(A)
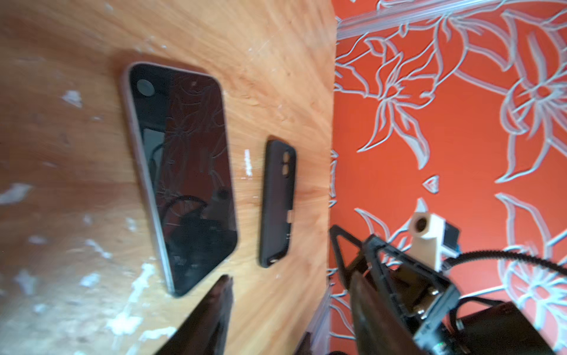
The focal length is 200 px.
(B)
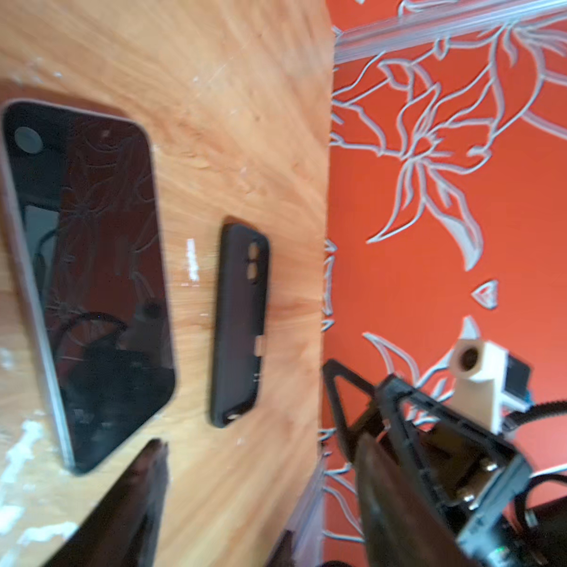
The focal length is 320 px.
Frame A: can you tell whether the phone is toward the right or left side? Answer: Left.
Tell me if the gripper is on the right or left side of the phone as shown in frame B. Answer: Right.
